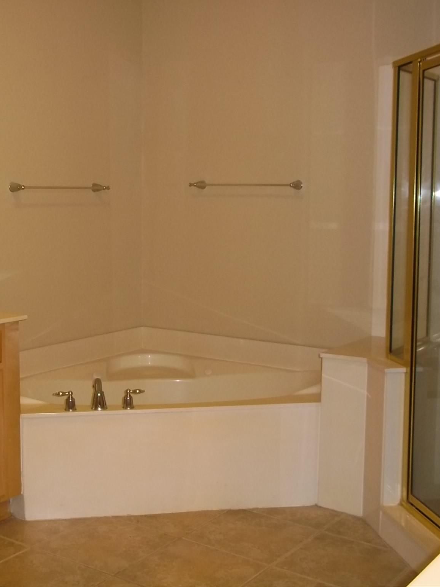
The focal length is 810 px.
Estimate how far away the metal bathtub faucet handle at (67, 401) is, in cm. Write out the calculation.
Edge pixels: (53, 395), (73, 395)
Real size ≈ 9.0 cm
Apparent size = 73 − 53 = 20 px
Depth = focal length × real size / apparent size = 810 × 9.0 / 20 = 364.5 cm
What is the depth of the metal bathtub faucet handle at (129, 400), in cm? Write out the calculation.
Edge pixels: (136, 388), (122, 409)
Real size ≈ 11.0 cm
Apparent size = √((136 − 122)² + (409 − 388)²) = 25 px
Depth = focal length × real size / apparent size = 810 × 11.0 / 25 = 356.4 cm
